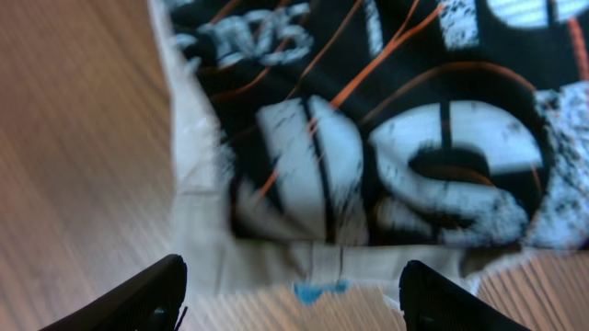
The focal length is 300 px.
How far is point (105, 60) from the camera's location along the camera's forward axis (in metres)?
0.206

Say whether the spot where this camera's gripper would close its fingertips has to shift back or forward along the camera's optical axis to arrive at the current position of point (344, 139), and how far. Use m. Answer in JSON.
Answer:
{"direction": "forward", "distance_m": 0.094}

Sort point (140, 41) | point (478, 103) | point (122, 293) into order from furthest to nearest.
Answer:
point (140, 41), point (478, 103), point (122, 293)

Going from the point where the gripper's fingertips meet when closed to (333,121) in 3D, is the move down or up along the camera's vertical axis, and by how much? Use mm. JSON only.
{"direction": "up", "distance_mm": 62}

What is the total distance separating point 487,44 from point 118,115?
9.65 inches

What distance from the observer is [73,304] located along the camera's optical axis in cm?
22.2

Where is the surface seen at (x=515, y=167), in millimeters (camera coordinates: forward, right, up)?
(182, 136, -1)

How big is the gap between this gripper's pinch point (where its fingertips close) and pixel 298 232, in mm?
101

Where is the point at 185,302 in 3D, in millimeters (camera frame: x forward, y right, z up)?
(218, -81, -99)

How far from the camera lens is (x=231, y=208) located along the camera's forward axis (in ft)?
0.659

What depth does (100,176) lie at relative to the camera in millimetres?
212

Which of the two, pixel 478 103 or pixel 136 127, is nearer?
pixel 478 103

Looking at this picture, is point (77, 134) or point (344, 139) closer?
point (344, 139)

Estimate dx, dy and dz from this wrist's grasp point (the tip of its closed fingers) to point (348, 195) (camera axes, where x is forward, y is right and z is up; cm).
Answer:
(9.6, 3.5, 1.5)

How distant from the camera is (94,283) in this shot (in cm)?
22.0

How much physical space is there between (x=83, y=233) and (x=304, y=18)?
0.217 m

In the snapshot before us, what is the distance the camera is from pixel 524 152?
0.182 meters

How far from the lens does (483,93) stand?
18.2cm

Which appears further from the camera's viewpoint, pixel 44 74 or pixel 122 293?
pixel 44 74

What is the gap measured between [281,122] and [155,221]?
116mm

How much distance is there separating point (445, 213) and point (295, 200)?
0.095m

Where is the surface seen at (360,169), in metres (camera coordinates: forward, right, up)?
(0.190, 0.041, -0.002)

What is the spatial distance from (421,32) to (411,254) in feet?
0.443

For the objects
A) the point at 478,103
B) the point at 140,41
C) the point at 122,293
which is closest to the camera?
the point at 122,293

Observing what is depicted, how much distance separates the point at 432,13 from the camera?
0.586 ft

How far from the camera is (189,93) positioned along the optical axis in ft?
0.640

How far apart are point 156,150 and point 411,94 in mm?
174
